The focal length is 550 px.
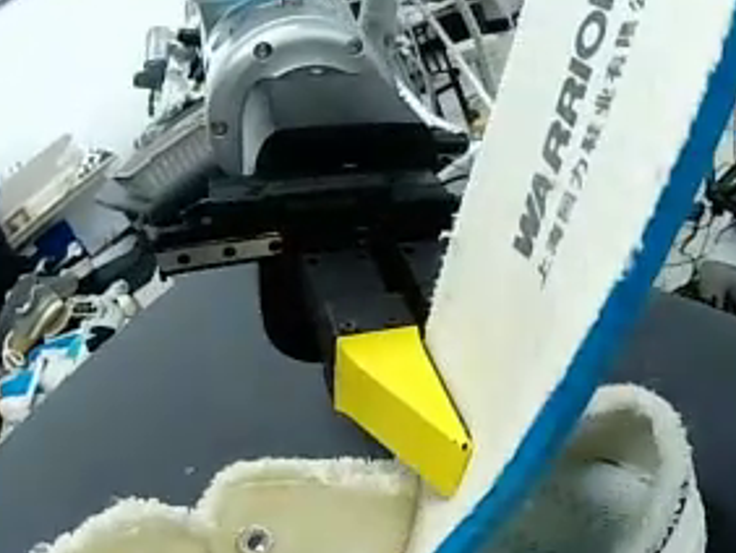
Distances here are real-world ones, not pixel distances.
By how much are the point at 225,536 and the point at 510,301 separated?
8.5cm

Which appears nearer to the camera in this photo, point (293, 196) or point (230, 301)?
point (293, 196)

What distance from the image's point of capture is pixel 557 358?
73 millimetres

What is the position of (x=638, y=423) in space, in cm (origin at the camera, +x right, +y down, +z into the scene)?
(8.6, 4.5, 15.5)

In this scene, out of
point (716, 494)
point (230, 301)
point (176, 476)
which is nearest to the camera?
point (716, 494)

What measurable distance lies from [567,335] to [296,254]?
0.110 m

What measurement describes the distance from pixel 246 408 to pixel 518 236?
27.7 centimetres

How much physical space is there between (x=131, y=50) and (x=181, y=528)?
4688 mm

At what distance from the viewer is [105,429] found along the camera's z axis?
400mm

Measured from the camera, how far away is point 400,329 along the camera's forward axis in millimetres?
130

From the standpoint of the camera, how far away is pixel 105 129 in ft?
13.166

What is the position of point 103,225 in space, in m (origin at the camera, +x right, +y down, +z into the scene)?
(-2.069, -0.459, 3.970)

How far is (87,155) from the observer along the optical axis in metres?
3.918

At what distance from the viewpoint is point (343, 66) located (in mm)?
243

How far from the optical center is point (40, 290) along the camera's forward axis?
4.139ft

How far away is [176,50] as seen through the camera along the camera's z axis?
6.164 ft

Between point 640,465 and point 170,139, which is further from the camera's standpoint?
point 170,139

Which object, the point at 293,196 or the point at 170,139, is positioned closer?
the point at 293,196

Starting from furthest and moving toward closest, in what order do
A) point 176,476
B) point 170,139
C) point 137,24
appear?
point 137,24, point 170,139, point 176,476

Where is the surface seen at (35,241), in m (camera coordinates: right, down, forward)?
(-2.476, -0.355, 3.580)

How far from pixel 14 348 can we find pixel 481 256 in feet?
4.833

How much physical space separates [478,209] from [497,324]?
0.024 meters

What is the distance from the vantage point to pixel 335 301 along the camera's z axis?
0.463ft
